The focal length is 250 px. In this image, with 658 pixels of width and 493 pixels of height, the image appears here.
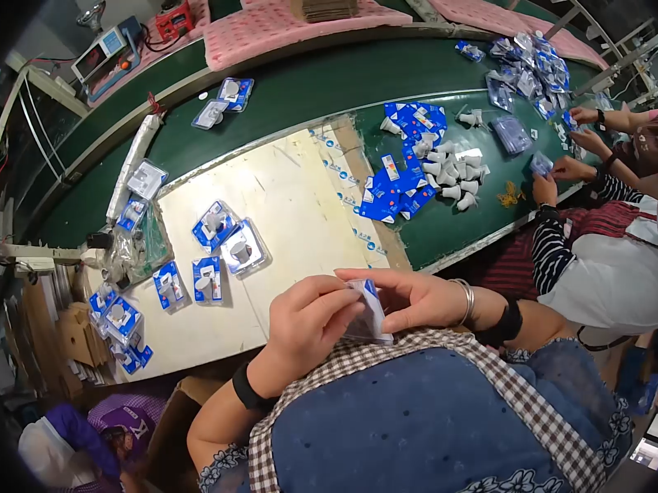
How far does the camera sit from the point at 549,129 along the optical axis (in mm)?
557

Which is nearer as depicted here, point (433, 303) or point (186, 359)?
point (433, 303)

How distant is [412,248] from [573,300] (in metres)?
0.37

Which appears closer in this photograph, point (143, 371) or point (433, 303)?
point (433, 303)

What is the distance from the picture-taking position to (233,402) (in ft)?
0.80

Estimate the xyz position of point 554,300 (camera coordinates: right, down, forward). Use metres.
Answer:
(0.426, 0.104, 0.327)

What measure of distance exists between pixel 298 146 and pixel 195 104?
328 millimetres

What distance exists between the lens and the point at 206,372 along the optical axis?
483mm

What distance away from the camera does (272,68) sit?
0.51m

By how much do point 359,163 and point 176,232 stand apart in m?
0.43

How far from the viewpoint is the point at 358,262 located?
505 millimetres

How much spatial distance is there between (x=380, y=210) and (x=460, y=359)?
381 mm

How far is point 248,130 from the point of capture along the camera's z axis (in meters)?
0.52

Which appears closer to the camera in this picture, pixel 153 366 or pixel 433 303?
pixel 433 303

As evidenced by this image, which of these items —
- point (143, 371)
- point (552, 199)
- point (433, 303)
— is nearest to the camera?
point (433, 303)

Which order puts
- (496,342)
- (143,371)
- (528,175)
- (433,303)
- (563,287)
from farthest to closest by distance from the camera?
(528,175)
(143,371)
(563,287)
(496,342)
(433,303)

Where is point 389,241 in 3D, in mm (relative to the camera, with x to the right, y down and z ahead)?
(124, -10, 512)

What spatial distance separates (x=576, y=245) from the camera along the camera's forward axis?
329 millimetres

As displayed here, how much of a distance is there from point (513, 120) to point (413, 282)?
2.139 feet

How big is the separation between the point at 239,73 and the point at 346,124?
12.52 inches

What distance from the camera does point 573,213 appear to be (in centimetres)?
41.4

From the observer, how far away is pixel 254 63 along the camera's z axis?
1.654ft

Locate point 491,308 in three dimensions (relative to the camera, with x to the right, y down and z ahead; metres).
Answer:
(0.187, 0.073, 0.242)
